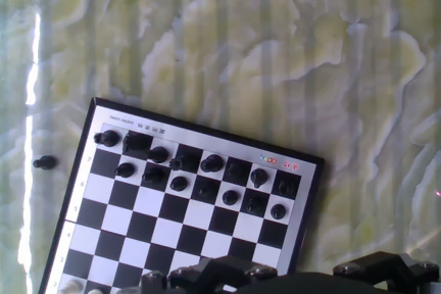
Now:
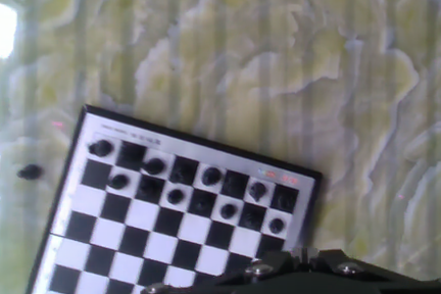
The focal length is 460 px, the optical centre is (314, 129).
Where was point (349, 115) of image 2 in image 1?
[353, 101]
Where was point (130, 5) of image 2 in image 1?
[136, 1]
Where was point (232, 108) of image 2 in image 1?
[235, 97]
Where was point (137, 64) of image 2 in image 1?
[143, 58]
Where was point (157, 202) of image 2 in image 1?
[163, 189]
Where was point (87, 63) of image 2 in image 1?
[97, 58]
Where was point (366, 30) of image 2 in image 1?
[370, 13]
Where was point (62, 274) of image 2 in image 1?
[76, 258]
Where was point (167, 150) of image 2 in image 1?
[172, 139]
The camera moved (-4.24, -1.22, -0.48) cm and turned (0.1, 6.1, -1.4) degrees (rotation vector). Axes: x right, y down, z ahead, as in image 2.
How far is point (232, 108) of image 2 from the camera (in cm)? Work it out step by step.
Match in image 1: (235, 97)
Lens distortion: small
Corrected for the turn = (235, 97) rotated by (-0.1, -6.1, 1.4) degrees = (184, 94)
Parallax in x = 184 - 232 = -48 px
Pixels from centre = 184 - 314 = -130 px
Depth = (focal length * move right - pixels from centre * move ahead) / parallax = (460 * (-4.24) - (-130) * (-0.48)) / (-48) = (-1950.4 - 62.4) / (-48) = -2012.8 / (-48) = 41.9 cm
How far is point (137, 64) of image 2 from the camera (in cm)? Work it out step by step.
Match in image 1: (143, 58)
Lens distortion: small
Corrected for the turn = (143, 58) rotated by (-0.1, -6.1, 1.4) degrees = (87, 51)
Parallax in x = 87 - 137 = -50 px
Pixels from centre = 87 - 314 = -227 px
Depth = (focal length * move right - pixels from centre * move ahead) / parallax = (460 * (-4.24) - (-227) * (-0.48)) / (-50) = (-1950.4 - 108.96) / (-50) = -2059.36 / (-50) = 41.2 cm
